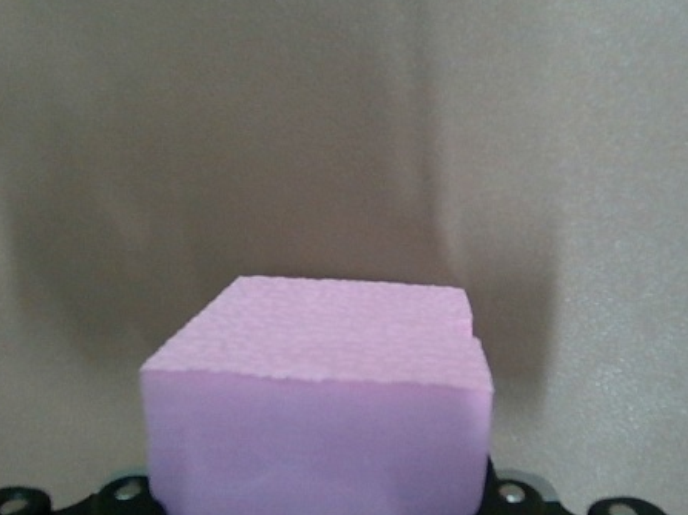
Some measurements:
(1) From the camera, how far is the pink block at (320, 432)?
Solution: 9.9 cm.
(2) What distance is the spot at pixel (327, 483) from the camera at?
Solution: 10.2 cm.
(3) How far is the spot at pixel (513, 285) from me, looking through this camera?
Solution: 14.9 cm.
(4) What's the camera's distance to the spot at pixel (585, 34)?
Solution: 13.4 cm.
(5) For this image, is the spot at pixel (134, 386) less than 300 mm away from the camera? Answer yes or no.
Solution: Yes.
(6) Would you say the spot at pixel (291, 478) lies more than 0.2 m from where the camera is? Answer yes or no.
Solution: No.
